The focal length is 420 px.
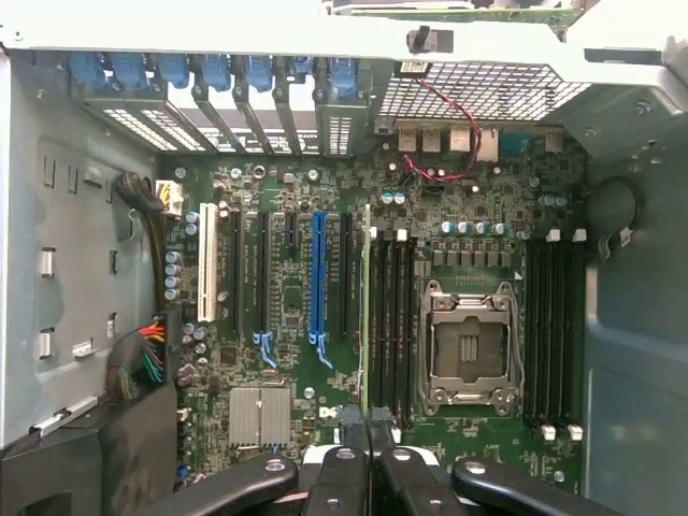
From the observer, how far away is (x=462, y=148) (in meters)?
0.295

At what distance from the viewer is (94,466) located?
19.9 cm

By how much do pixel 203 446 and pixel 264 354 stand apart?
0.089m

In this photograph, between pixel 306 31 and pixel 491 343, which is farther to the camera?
pixel 491 343

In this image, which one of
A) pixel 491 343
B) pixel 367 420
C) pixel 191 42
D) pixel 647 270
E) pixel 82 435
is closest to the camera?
pixel 367 420

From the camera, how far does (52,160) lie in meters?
0.199

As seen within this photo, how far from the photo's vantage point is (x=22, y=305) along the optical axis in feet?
0.599

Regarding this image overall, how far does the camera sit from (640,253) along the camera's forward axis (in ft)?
0.892

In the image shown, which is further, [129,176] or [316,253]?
[316,253]

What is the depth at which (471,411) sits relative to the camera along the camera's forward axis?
0.324 m

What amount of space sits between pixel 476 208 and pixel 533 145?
65 mm

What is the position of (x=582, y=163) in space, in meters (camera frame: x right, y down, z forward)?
(0.186, -0.077, 0.328)

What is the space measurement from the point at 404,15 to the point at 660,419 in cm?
29.3

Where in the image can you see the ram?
(366, 302)

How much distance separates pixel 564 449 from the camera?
1.069ft

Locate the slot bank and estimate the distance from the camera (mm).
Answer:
(395, 321), 319 mm

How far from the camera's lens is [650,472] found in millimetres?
257

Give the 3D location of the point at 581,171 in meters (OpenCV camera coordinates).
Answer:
(0.186, -0.071, 0.327)

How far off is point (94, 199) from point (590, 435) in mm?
376

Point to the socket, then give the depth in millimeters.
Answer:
(470, 350), 321 millimeters
